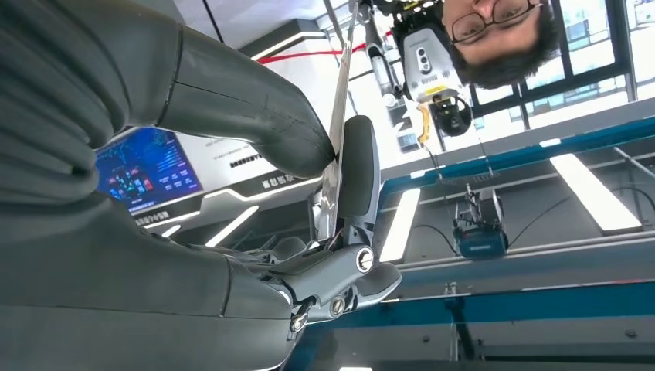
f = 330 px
In camera coordinates, the spot at pixel (375, 56) has a depth of 1.9 m.
